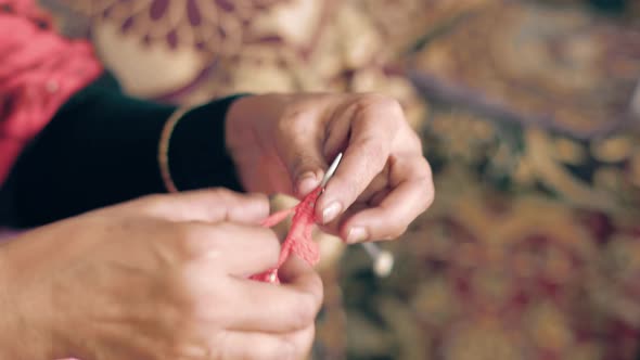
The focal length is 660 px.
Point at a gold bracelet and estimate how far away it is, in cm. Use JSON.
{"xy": [166, 148], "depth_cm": 39.8}
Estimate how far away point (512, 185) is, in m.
0.560
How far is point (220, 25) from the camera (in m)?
0.510
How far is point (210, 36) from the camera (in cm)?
51.3
